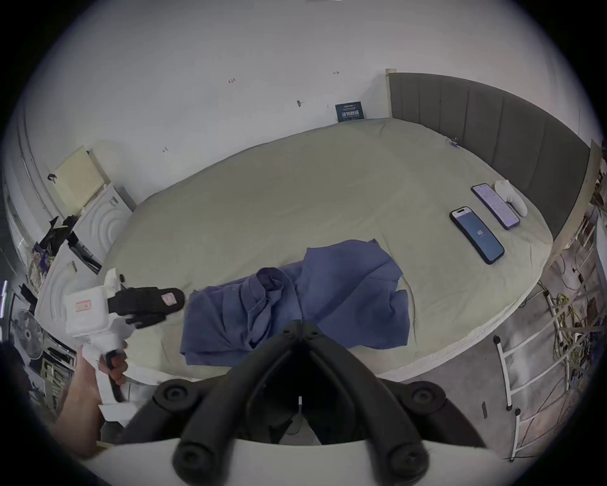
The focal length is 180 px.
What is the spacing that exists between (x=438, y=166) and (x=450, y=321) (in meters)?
0.466

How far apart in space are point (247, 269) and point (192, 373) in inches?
9.72

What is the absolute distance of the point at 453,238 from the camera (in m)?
0.285

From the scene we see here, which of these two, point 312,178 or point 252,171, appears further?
point 252,171

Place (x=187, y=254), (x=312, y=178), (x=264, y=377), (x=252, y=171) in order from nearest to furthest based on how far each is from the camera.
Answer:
(x=264, y=377), (x=187, y=254), (x=312, y=178), (x=252, y=171)

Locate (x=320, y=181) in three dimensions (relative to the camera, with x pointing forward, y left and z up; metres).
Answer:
(0.512, -0.049, 0.184)

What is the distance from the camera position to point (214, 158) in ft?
3.422

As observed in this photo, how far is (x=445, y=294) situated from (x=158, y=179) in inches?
67.63

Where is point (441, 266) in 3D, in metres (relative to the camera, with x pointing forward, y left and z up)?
(0.260, -0.247, -0.042)

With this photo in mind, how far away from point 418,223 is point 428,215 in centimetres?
3.8

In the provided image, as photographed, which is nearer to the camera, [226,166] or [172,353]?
[172,353]

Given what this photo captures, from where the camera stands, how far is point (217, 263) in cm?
39.4

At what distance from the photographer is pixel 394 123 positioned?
2.419ft

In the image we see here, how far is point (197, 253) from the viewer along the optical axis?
17.31 inches

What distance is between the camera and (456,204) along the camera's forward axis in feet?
1.077

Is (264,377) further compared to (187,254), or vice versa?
(187,254)

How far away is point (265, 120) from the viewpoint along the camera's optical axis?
930mm

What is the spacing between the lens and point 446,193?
35.7cm

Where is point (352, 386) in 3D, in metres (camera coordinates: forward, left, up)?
(0.049, -0.017, -0.051)

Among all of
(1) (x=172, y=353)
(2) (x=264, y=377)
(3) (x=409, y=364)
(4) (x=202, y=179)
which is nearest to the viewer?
(2) (x=264, y=377)

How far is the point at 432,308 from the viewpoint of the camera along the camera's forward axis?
0.223 metres

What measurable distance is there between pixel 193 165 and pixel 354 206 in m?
1.204

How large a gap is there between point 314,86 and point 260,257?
1.083 metres
